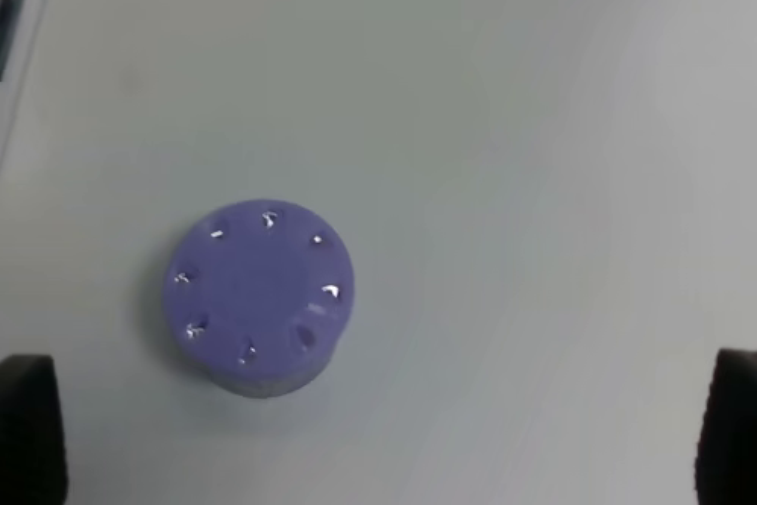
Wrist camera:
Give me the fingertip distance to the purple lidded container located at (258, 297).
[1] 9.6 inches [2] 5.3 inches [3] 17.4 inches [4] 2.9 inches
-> 1
